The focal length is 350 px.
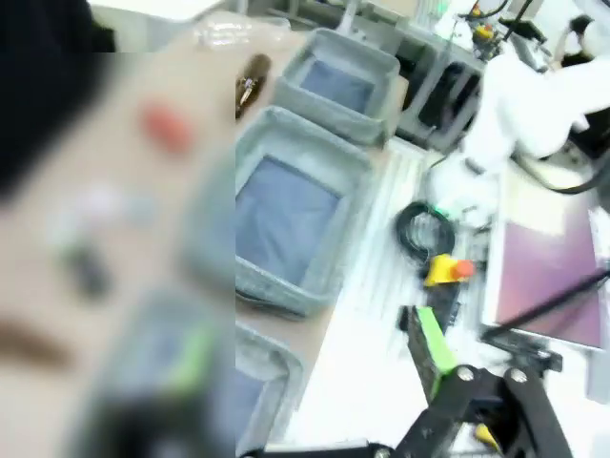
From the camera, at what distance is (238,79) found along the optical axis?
2.277 feet

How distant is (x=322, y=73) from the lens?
78.1cm

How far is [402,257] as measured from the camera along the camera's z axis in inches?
30.17

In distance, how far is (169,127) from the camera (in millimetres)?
607

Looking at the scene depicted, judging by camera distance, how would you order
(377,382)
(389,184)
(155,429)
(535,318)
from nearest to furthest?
1. (155,429)
2. (535,318)
3. (377,382)
4. (389,184)

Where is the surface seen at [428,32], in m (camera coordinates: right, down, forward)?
(0.641, -1.045, 1.507)

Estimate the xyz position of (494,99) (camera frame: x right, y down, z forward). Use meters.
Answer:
(0.398, -0.282, 0.614)

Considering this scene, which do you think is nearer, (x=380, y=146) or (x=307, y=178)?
(x=307, y=178)

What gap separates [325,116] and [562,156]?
10.015 feet

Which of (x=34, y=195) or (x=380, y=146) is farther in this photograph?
(x=380, y=146)

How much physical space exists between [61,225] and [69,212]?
27mm

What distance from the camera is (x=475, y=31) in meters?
1.590

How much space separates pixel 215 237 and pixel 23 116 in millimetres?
449

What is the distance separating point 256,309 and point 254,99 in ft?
1.437

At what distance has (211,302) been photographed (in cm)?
47.7

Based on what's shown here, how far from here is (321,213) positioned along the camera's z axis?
1.923 ft

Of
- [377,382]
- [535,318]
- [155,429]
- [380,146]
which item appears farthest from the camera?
[380,146]

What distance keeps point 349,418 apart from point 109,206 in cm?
55.9

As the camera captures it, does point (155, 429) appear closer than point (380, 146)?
Yes

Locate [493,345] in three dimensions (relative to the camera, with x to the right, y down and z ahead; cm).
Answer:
(43.7, 25.9, 69.3)

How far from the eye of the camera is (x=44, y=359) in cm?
36.6

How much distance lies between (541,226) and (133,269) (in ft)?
3.246

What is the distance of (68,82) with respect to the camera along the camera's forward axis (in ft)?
1.774
